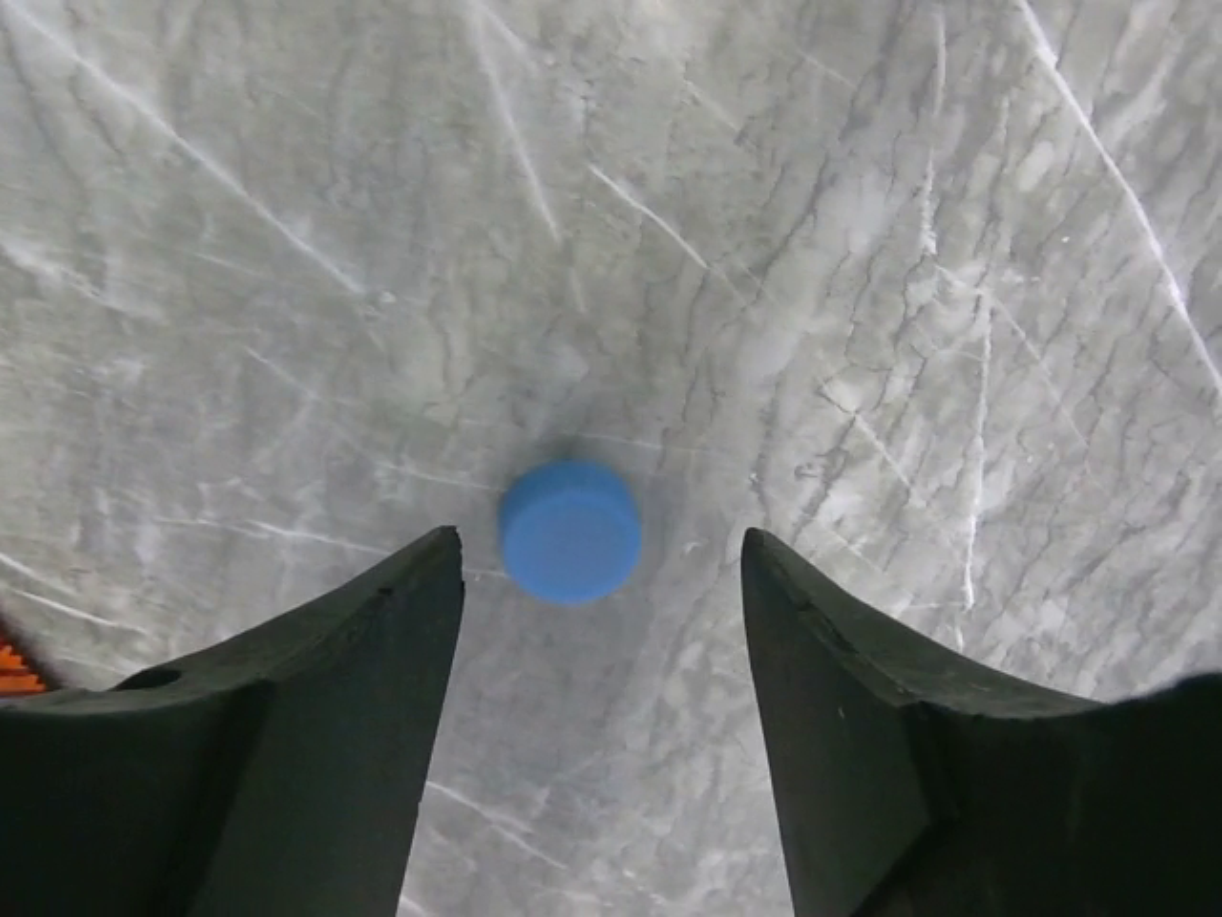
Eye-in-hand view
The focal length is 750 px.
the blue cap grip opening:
3.1 cm
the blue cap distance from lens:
16.6 cm
